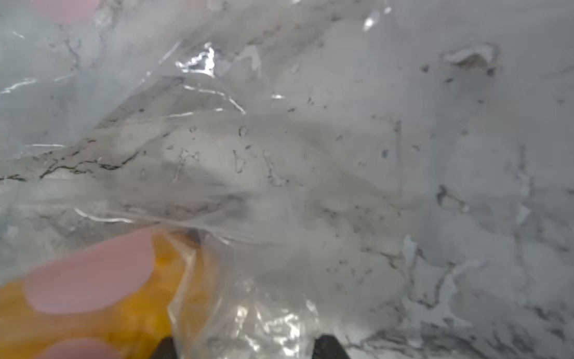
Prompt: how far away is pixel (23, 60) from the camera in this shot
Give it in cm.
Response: around 12.3 centimeters

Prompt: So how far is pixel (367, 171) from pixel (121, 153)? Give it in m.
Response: around 0.086 meters

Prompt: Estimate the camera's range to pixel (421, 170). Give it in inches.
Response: around 4.2 inches

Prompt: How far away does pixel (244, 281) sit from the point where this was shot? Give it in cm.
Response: around 12.1 centimeters

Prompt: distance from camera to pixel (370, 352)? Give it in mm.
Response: around 117 millimeters

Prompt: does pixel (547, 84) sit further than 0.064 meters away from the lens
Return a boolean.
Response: true

